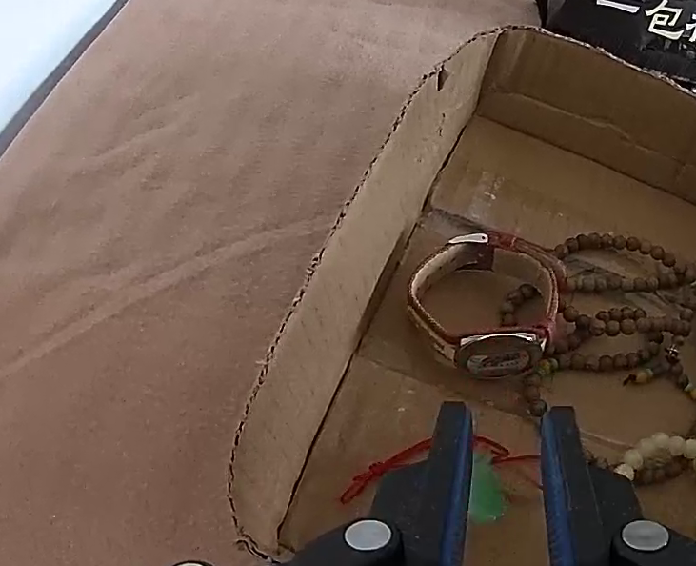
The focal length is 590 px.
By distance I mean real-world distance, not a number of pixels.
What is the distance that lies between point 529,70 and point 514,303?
12.7cm

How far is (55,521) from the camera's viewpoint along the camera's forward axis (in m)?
0.18

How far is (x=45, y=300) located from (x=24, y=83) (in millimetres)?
156

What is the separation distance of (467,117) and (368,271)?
0.411 feet

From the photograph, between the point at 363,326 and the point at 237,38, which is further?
the point at 237,38

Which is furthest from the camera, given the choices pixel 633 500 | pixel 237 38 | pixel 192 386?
pixel 237 38

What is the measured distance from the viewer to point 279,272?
0.805 feet

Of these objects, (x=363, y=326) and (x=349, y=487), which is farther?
(x=363, y=326)

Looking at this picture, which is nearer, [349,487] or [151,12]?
[349,487]

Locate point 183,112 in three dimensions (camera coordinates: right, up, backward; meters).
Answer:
(-0.092, 0.088, -0.298)

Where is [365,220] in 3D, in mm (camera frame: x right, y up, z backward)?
(6, 21, -203)

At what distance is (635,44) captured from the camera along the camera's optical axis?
33.4 centimetres

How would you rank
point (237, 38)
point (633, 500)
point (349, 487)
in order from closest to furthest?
point (633, 500) → point (349, 487) → point (237, 38)

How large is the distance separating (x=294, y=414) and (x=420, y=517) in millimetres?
98

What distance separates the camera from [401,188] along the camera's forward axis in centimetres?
23.2

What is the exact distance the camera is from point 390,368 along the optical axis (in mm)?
222

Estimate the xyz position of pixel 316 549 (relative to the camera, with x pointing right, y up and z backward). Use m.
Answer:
(-0.006, -0.038, -0.080)

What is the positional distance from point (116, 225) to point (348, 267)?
12.4cm

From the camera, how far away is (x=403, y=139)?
0.22 m

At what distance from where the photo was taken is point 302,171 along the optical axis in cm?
27.8

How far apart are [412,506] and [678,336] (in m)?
0.19

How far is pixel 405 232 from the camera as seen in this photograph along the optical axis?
0.25 m

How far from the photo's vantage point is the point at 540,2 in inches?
14.89
